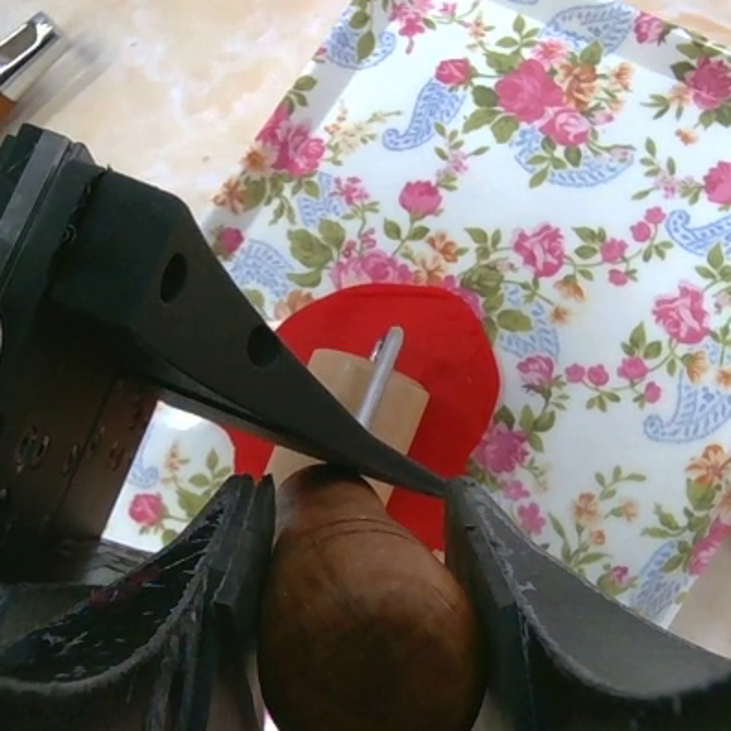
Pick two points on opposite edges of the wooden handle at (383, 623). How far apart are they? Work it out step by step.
Actual size: about 2.7 cm
Edges: (261, 623), (477, 623)
Apparent size = 477 - 261 = 216 px
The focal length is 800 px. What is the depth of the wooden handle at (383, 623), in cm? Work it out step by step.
Distance from the camera = focal length * actual size / apparent size = 800 * 2.7 / 216 = 10.0 cm
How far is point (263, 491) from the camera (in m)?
0.133
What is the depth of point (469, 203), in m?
0.296
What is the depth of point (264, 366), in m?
0.150
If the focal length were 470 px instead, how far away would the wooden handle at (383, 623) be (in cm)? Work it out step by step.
Distance from the camera = focal length * actual size / apparent size = 470 * 2.7 / 216 = 5.9 cm
